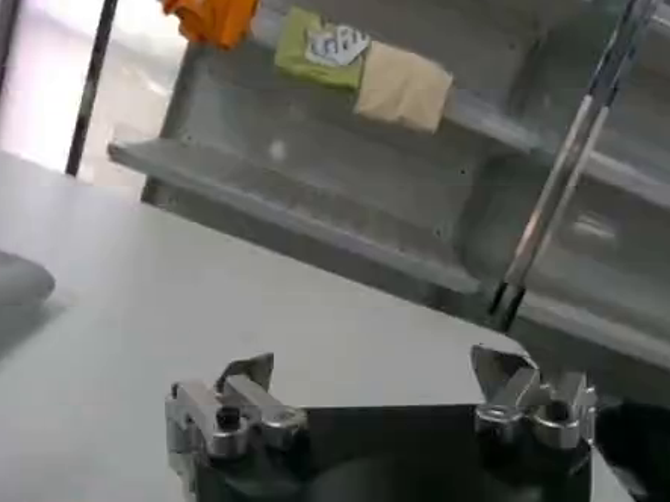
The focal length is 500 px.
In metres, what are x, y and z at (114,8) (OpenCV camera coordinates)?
(-0.427, -0.470, 0.998)

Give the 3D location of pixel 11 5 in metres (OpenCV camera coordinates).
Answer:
(-1.061, -0.806, 1.709)

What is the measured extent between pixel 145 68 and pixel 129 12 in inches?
6.03

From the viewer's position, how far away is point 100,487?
0.731 feet

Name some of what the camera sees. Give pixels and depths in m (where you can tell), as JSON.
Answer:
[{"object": "shelf", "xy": [330, 198]}, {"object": "bench", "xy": [209, 310], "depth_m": 0.420}]

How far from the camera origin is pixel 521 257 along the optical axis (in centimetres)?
104.1

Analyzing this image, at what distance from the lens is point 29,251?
0.406 meters

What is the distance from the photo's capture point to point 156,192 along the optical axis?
4.779 ft

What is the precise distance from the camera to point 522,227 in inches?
41.71

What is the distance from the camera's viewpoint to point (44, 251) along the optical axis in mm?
416

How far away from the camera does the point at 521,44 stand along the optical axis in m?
1.413

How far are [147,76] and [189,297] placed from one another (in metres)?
1.092

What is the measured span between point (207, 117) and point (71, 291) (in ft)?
4.039

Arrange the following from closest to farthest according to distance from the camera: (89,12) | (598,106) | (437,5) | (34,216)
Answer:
(34,216) → (598,106) → (437,5) → (89,12)

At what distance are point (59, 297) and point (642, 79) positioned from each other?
5.127ft

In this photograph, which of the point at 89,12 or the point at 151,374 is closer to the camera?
the point at 151,374

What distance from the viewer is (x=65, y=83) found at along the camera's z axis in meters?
1.749

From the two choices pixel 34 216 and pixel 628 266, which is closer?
pixel 34 216
